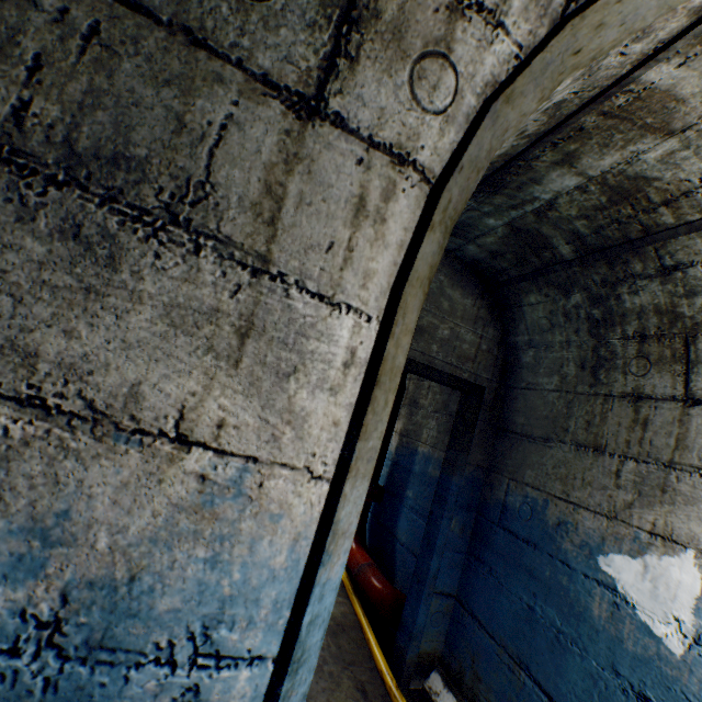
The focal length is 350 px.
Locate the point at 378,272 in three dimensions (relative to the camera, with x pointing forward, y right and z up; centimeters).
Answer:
(73, 6, 16)

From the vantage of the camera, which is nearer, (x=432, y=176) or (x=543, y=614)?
(x=432, y=176)

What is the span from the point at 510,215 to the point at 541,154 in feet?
1.87

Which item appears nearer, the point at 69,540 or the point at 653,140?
the point at 69,540

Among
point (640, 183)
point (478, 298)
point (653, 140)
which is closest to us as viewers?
point (653, 140)

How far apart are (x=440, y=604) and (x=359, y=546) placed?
120 cm

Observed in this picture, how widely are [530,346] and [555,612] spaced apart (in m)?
1.66

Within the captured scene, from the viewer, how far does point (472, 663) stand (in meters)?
2.31

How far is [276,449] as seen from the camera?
644 mm

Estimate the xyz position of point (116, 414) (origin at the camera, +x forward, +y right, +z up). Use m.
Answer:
(0.57, -0.38, -0.10)

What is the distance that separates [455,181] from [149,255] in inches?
25.5

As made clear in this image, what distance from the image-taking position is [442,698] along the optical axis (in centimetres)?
235

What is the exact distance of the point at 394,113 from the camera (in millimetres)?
718

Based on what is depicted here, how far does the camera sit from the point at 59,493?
54cm

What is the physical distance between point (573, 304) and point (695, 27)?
1.55m

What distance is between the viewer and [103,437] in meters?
0.56

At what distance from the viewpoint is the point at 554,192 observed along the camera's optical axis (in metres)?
1.78

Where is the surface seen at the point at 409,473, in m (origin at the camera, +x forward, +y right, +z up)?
(3.71, 0.62, -1.29)

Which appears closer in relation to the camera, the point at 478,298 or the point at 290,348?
the point at 290,348

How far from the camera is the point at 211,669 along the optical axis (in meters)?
0.59

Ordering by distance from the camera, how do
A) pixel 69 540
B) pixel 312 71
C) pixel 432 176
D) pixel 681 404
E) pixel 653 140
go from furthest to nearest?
1. pixel 681 404
2. pixel 653 140
3. pixel 432 176
4. pixel 312 71
5. pixel 69 540

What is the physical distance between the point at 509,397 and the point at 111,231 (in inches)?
111

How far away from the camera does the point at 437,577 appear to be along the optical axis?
2543mm
